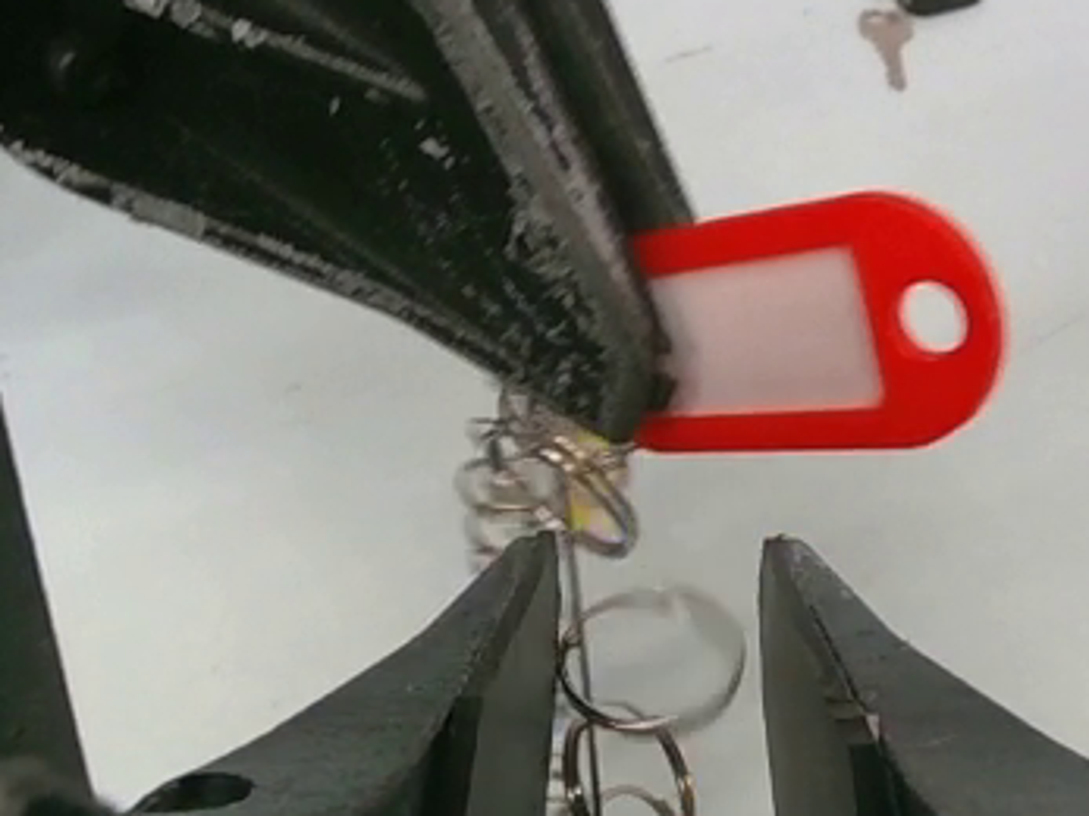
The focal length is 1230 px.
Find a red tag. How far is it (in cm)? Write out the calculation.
Location: (783, 306)
Edge pixels: (816, 203), (822, 448)
Span in pixels = √((822 − 816)² + (448 − 203)²) = 245 px
Physical span ≈ 2.2 cm
Depth = focal length × physical span / span in pixels = 1230 × 2.2 / 245 = 11.0 cm
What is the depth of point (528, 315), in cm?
12.1
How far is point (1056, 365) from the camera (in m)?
0.49
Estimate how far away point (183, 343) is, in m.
0.45
